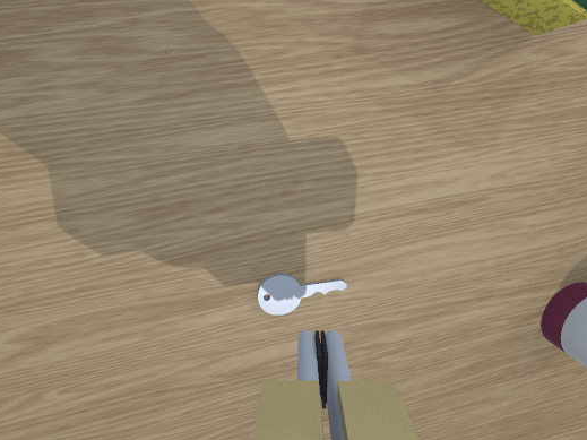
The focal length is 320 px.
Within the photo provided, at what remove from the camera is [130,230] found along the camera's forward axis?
0.527 feet

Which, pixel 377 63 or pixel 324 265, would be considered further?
pixel 324 265

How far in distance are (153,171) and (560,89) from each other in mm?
224

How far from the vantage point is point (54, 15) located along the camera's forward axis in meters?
0.134

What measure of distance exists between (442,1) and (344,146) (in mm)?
83

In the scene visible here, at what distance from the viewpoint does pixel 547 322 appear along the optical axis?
0.217 m

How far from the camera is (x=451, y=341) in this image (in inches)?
8.39

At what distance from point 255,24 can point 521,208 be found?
7.23 inches

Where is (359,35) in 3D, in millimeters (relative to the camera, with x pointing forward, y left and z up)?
(155, -31, 88)

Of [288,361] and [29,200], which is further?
[288,361]

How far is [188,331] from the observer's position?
0.180 meters

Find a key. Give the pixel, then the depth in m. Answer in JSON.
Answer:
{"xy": [290, 292], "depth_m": 0.181}

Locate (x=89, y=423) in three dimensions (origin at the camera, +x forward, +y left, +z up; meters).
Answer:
(0.184, 0.116, -0.116)

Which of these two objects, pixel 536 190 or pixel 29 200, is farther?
pixel 536 190

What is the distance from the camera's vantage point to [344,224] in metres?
0.179

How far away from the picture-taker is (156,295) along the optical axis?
17.1 cm

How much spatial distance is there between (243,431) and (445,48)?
250 mm

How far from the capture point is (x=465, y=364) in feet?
0.724
